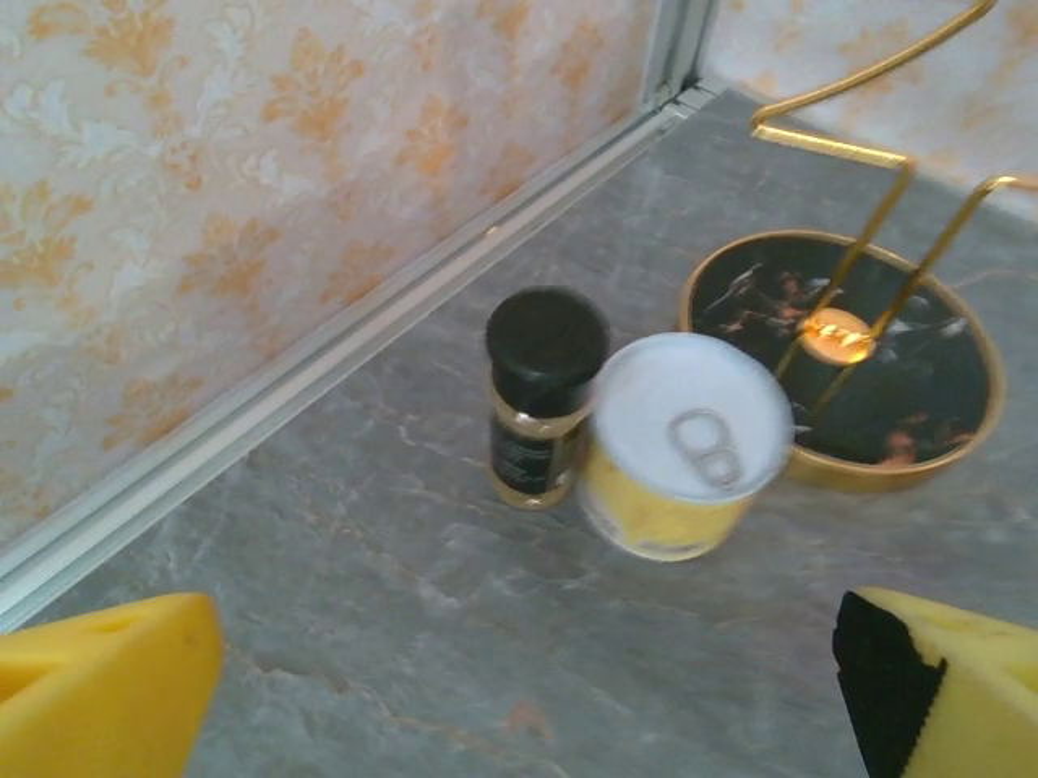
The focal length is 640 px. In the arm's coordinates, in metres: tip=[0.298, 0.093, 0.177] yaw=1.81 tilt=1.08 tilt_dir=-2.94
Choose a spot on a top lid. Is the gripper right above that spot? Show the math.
Top lid: at (545, 333)
Where the gripper would land: (491, 758)
Offset right in the picture ≈ 0.012 m
Offset up in the picture ≈ 0.110 m
Picture right, in the arm's axes = (cos(yaw), sin(yaw)) = (cos(1.81), sin(1.81)) = (-0.237, 0.972)
Picture up, in the arm's axes = (-sin(yaw), cos(yaw)) = (-0.972, -0.237)
Move = offset right · picture right + offset up · picture up = 0.012 · (-0.237, 0.972) + 0.110 · (-0.972, -0.237) = (-0.110, -0.014) m
New position = tip + move = (0.298, 0.093) + (-0.110, -0.014) = (0.188, 0.079) m
Length of the move = √((-0.110)² + (-0.014)²) = 0.111 m
Lined up (within 0.02 m)? 0.111 ≥ 0.02, so no
